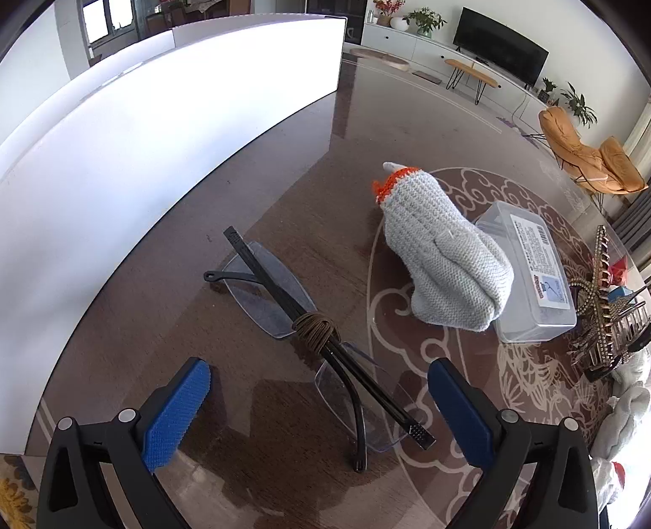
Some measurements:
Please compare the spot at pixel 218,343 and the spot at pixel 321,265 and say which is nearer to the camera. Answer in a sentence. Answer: The spot at pixel 218,343 is closer.
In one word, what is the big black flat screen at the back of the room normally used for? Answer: Watching
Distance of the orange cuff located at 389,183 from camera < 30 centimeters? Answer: Yes.
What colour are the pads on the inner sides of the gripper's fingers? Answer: Blue
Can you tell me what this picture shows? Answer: A gripper with two fingers reaches over a glossy brown table holding a pair of glasses with a band wound around them, a knitted glove and a clear plastic box, with a living room behind.
